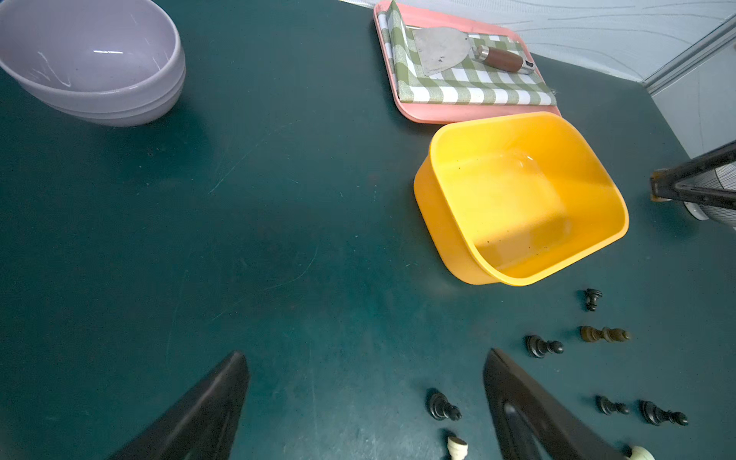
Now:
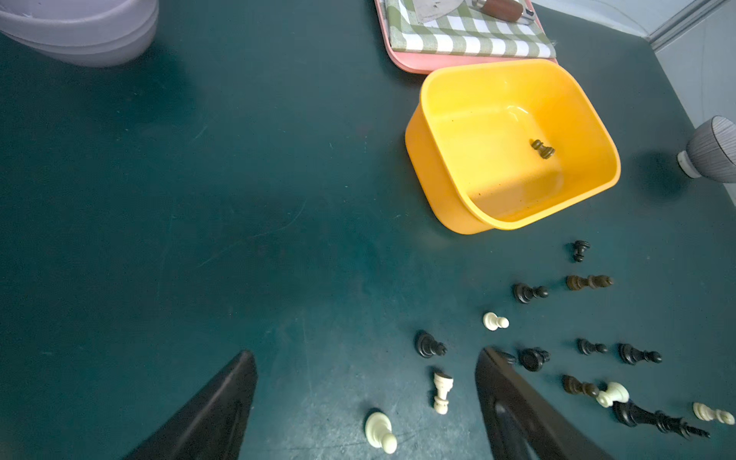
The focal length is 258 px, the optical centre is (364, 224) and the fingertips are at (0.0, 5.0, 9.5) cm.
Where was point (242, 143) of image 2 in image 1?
[256, 195]
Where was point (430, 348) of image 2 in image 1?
[443, 410]
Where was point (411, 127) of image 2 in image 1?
[419, 177]
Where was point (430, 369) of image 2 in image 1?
[443, 432]
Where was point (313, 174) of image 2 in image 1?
[324, 224]
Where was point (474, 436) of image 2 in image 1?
out of view
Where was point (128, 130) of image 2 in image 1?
[149, 184]
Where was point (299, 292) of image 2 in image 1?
[308, 347]
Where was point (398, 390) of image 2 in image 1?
[410, 456]
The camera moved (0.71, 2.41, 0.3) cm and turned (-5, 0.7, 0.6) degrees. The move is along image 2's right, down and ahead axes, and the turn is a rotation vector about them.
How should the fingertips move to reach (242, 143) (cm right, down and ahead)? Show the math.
Match in image 1: (256, 195)
Lens distortion: small, but non-square pixels can throw off triangulation
Depth by eye ≈ 24.2 cm
Right of the camera ≈ -11.5 cm
Down from the camera ≈ -7.1 cm
From the fingertips = (right, down, depth) - fingertips = (-11.5, -7.1, 24.2) - (0.0, 5.0, 9.5) = (-11.5, -12.1, 14.7) cm
Between the fingers? no
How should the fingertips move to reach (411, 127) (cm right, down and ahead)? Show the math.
Match in image 1: (419, 177)
Lens distortion: small, but non-square pixels can throw off triangulation
Depth by eye ≈ 27.0 cm
Right of the camera ≈ 4.9 cm
Down from the camera ≈ -9.5 cm
From the fingertips = (right, down, depth) - fingertips = (4.9, -9.5, 27.0) - (0.0, 5.0, 9.5) = (4.9, -14.5, 17.5) cm
Between the fingers? no
